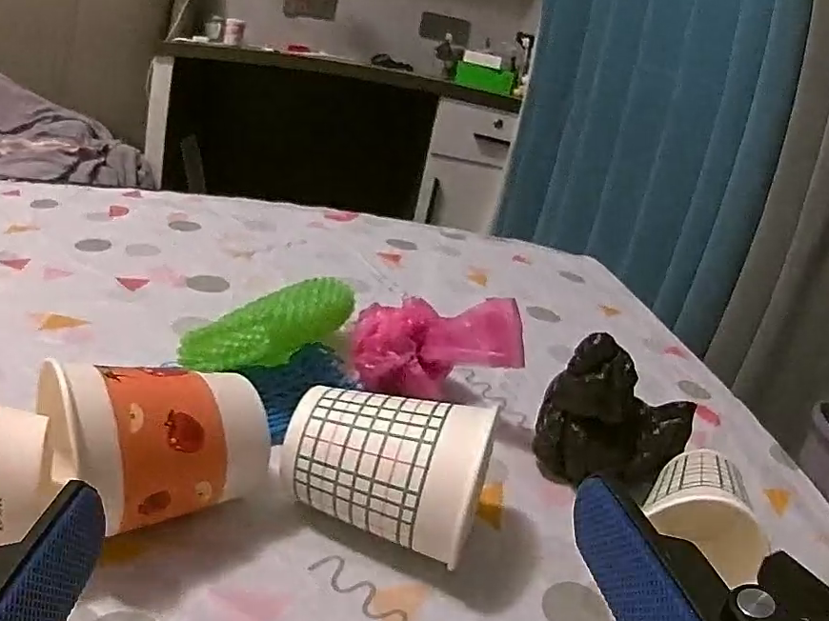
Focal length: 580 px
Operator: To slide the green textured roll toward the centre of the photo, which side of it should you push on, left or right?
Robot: Left
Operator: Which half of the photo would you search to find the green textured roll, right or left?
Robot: Left
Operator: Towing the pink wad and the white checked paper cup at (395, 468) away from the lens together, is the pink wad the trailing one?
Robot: No
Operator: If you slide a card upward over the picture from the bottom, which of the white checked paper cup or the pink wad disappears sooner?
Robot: The white checked paper cup
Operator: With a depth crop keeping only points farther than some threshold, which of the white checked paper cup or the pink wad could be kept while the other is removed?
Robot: The pink wad
